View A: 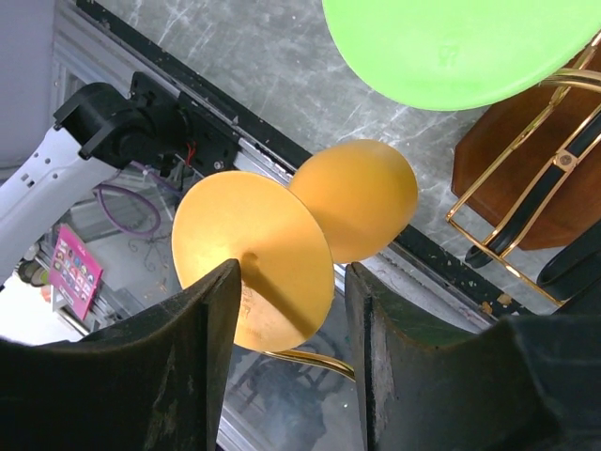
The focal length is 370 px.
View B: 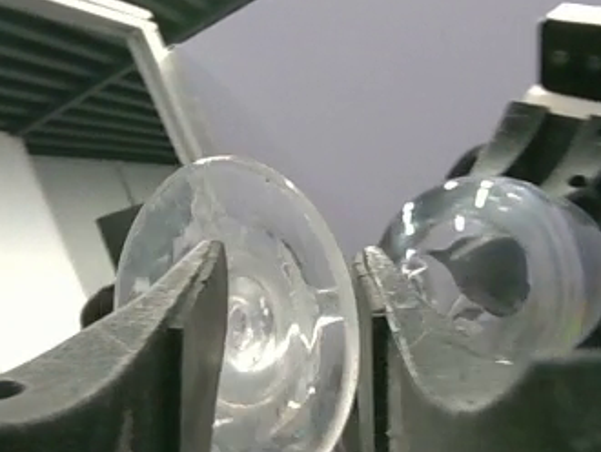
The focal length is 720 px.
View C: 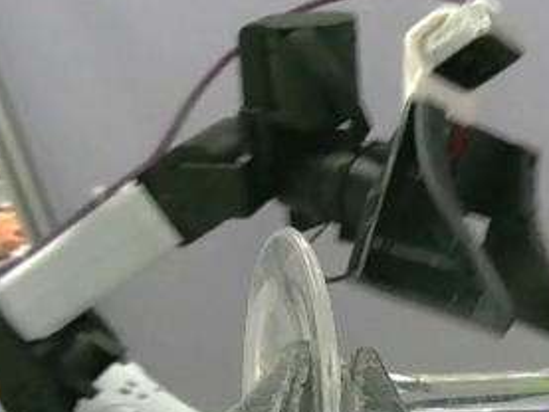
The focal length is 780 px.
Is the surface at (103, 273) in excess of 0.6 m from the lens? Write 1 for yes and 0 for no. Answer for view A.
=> 1
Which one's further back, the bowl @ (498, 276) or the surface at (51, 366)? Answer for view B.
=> bowl @ (498, 276)
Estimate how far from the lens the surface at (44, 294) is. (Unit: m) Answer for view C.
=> 0.594
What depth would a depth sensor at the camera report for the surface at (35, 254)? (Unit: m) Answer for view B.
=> 3.716
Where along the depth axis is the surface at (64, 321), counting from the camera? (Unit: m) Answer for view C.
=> 0.602
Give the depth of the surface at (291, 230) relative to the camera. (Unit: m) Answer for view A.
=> 0.133
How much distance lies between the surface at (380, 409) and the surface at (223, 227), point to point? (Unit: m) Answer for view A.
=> 0.088
